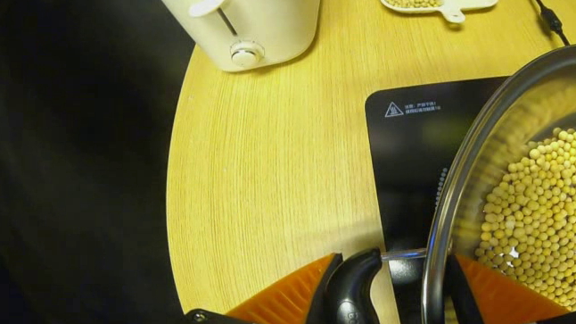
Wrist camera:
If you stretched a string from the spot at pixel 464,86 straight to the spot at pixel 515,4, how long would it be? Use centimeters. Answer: 22.7
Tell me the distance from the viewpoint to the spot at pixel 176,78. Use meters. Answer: 0.460
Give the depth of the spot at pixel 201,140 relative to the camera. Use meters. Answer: 0.304
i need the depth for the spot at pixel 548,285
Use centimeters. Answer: 10.7
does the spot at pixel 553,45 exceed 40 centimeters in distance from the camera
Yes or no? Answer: no
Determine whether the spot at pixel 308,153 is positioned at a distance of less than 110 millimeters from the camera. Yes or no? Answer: no
